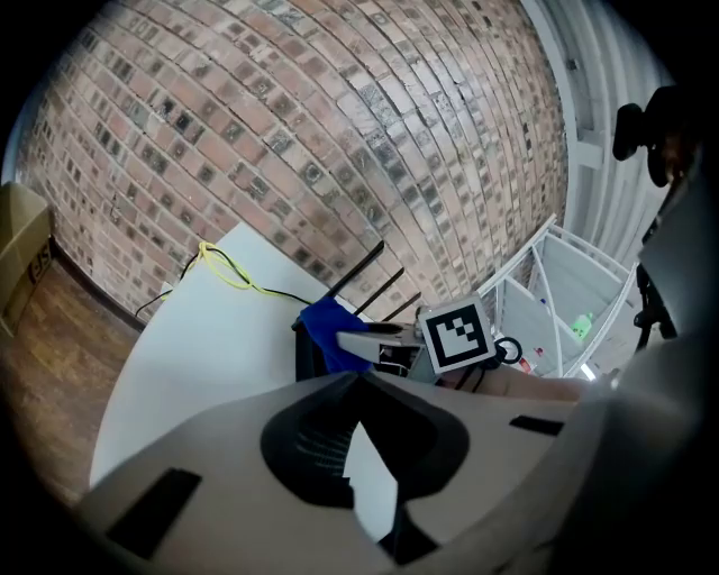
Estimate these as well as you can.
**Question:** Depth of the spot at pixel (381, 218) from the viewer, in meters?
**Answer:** ~0.498 meters

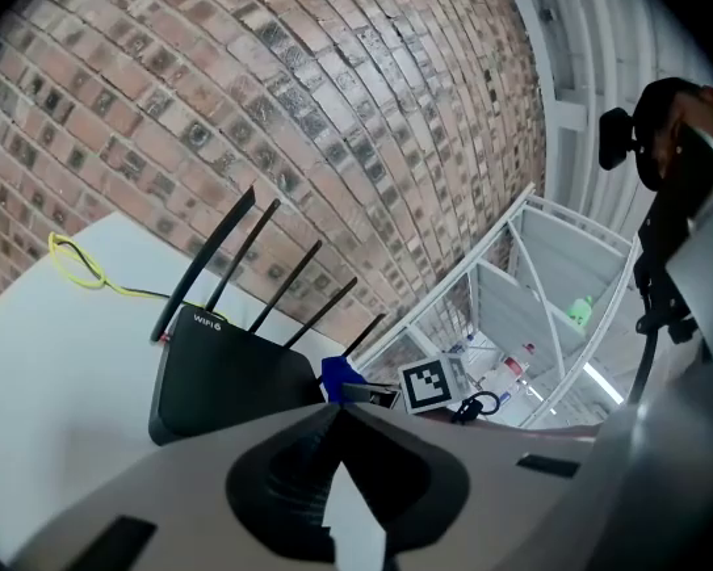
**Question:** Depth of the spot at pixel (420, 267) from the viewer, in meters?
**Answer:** ~0.781 meters

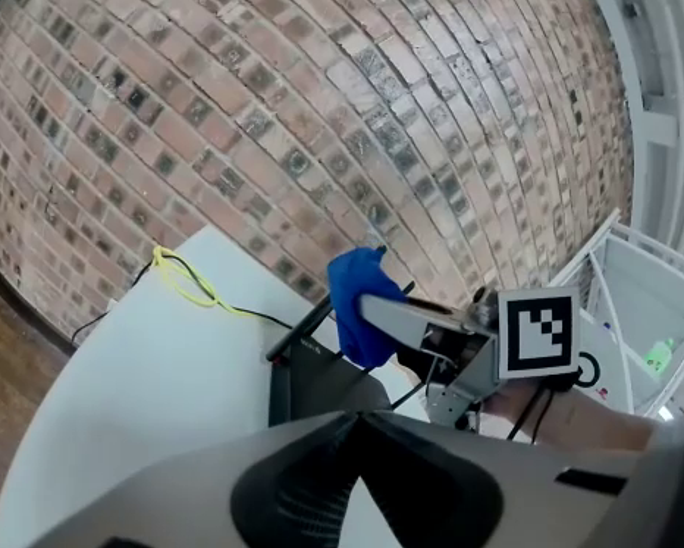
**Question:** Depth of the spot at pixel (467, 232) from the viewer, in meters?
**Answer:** ~0.574 meters

